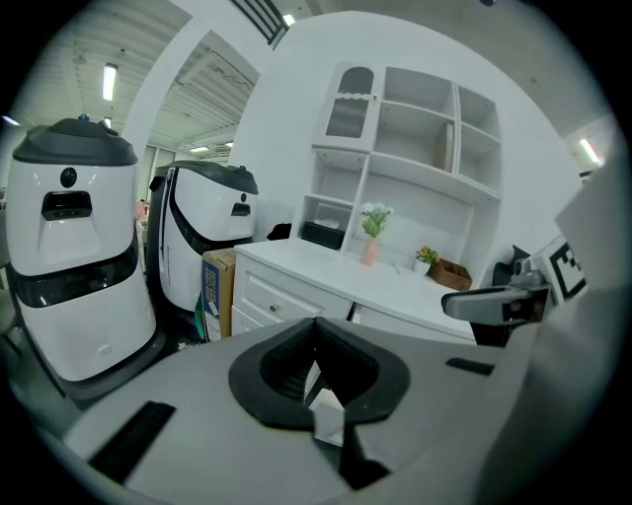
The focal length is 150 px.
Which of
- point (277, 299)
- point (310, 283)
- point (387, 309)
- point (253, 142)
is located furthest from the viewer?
point (253, 142)

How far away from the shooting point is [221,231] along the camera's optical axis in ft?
2.33

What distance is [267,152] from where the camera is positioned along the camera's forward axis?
3.516 ft

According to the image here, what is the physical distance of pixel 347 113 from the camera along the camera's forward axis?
0.59 m

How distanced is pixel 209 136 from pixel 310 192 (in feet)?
14.59

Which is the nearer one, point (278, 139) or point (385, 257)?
point (385, 257)

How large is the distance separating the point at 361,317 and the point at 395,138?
3.318ft

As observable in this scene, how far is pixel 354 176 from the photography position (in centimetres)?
85.3

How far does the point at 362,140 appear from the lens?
1.917 ft

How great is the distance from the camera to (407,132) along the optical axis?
0.69m

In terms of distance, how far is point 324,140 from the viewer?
0.65 meters

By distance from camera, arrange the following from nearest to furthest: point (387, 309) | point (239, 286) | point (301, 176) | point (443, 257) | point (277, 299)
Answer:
point (387, 309), point (277, 299), point (239, 286), point (443, 257), point (301, 176)

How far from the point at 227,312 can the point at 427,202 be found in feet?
3.79

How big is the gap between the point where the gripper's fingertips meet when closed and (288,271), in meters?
0.30

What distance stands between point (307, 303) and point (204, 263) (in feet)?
1.41

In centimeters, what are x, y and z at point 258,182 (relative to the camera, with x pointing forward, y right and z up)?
(113.1, -46.1, 54.1)

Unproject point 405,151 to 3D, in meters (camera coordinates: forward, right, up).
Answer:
(0.722, 0.552, 0.587)

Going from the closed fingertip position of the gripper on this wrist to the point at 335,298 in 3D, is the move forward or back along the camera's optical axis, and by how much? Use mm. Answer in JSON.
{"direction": "forward", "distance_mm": 251}

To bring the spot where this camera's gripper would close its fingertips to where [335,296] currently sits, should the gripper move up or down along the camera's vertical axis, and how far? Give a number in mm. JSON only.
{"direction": "down", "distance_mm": 68}

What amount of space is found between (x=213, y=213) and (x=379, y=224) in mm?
796

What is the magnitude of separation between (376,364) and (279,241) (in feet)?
2.15

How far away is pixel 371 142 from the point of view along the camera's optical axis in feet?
1.88

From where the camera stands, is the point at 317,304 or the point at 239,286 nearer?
the point at 317,304

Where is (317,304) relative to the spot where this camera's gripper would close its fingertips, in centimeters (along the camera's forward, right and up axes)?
(27.4, 0.1, -9.8)

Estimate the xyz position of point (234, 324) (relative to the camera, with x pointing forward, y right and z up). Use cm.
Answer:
(52.0, -32.0, -30.7)

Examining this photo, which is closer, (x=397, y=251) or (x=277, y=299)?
(x=277, y=299)

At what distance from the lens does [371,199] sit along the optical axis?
84.6 cm
